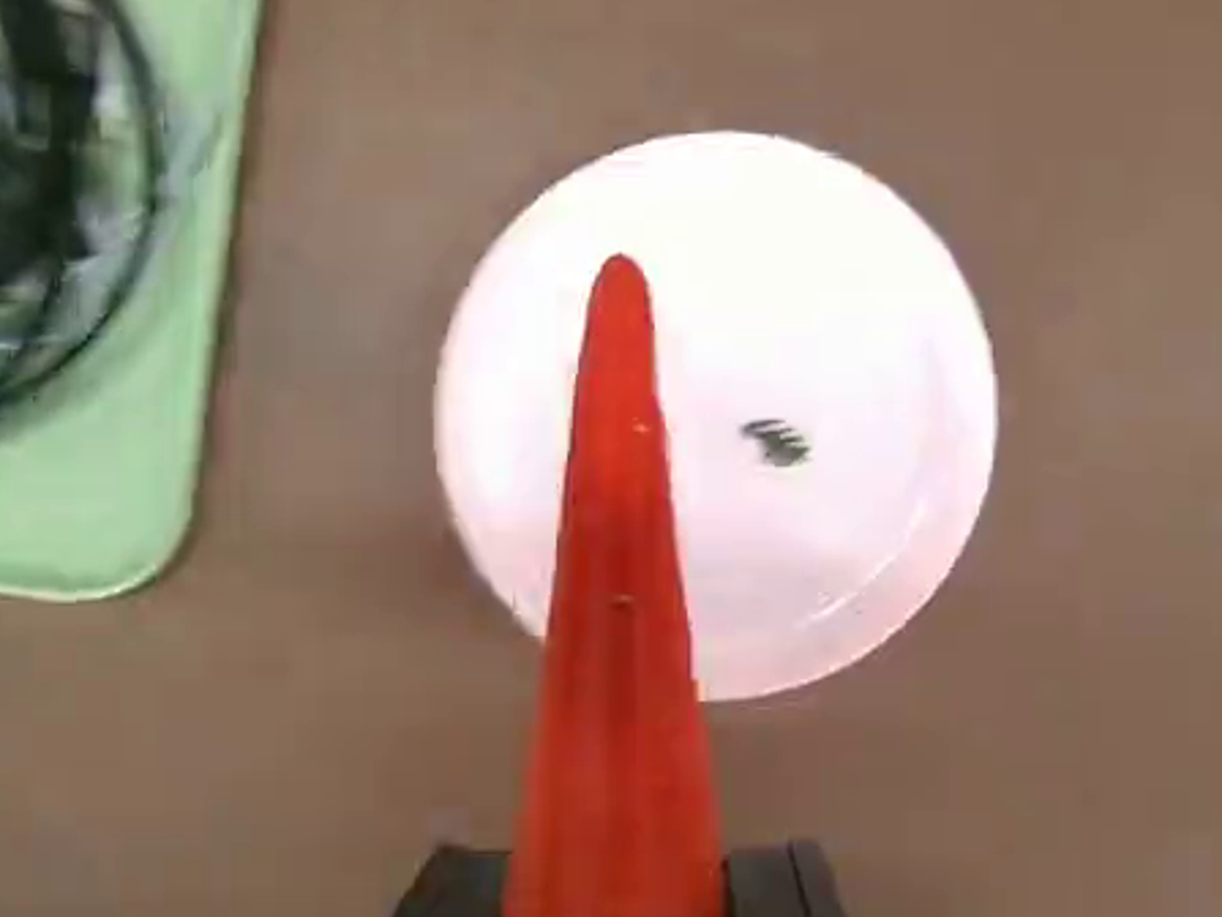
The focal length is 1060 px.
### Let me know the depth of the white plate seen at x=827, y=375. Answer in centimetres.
roughly 35.5 cm

